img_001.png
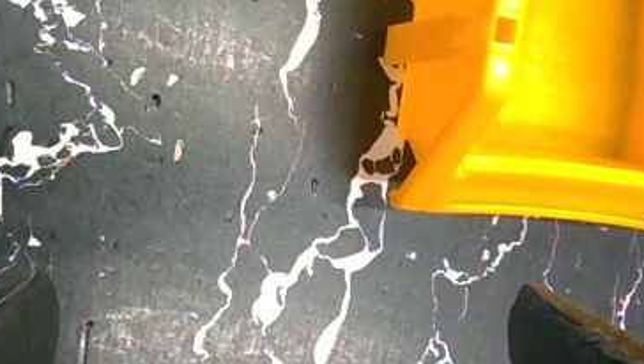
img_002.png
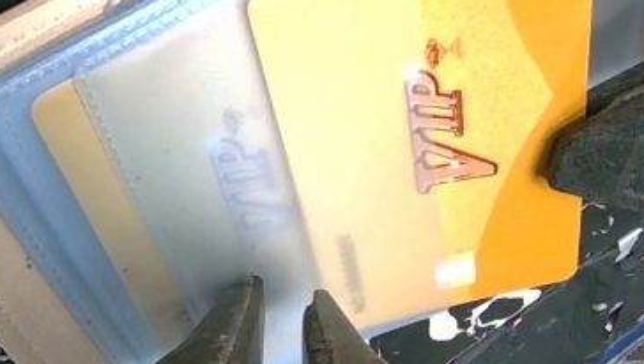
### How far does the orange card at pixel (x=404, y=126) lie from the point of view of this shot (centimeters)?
13.6cm

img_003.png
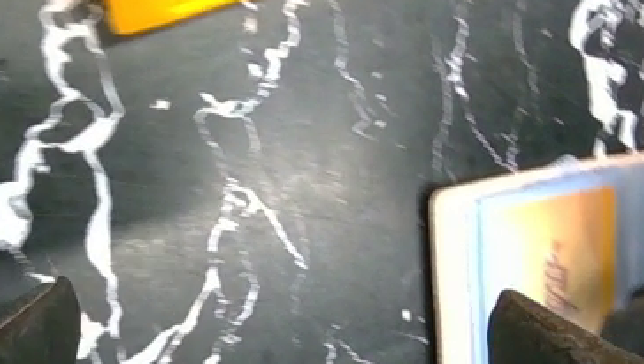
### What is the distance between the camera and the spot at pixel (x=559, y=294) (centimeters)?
29.7cm

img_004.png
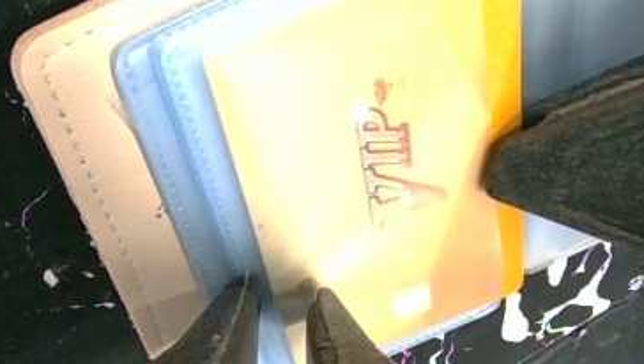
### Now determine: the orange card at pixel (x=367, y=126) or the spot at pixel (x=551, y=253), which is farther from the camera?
the spot at pixel (x=551, y=253)

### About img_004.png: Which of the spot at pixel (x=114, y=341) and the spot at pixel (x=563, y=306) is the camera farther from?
the spot at pixel (x=563, y=306)

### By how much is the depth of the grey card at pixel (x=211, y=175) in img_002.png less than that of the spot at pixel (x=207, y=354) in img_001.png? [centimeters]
14.4cm

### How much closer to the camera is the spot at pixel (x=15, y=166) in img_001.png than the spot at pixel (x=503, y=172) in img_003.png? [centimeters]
4.5cm

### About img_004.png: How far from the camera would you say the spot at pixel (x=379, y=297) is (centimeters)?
15.6cm

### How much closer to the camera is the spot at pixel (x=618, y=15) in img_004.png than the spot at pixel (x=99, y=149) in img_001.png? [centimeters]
10.2cm

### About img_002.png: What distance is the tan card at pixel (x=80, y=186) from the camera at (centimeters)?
11.6cm

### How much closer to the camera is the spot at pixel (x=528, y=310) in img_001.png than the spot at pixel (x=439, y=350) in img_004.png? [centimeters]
6.4cm

